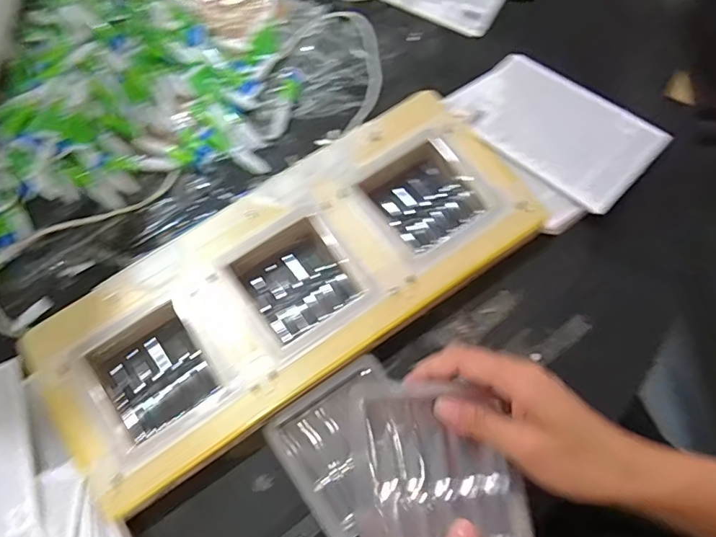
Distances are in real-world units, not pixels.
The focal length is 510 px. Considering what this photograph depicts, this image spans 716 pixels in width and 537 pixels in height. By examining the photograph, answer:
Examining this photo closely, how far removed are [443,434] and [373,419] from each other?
0.146 feet

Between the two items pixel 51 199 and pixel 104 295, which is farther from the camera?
pixel 51 199

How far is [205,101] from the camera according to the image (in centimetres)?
49.9

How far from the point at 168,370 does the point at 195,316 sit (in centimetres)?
4.8

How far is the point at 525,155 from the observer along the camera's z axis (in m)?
0.497

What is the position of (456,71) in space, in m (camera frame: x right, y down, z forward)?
(0.103, -0.210, 0.557)

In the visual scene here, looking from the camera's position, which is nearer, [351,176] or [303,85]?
[351,176]

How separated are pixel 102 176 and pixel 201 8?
21.6 centimetres

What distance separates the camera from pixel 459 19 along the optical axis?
0.579 m

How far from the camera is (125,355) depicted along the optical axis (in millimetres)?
398

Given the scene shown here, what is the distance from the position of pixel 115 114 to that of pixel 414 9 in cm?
35.0

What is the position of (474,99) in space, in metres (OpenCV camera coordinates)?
(0.116, -0.170, 0.528)

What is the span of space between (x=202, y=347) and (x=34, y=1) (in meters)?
0.442

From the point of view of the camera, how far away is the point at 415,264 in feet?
1.430

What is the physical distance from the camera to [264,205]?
1.464 feet

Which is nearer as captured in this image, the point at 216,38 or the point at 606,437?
the point at 606,437

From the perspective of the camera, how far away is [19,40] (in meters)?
0.506

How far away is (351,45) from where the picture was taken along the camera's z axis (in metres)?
0.551

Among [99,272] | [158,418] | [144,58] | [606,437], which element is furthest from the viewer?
[144,58]

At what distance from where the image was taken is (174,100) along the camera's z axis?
0.498m

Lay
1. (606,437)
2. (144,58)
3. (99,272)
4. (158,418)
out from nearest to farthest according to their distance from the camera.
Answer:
(606,437), (158,418), (99,272), (144,58)

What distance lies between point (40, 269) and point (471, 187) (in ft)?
1.318

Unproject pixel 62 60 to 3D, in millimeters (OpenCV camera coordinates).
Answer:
(-302, -213, 493)
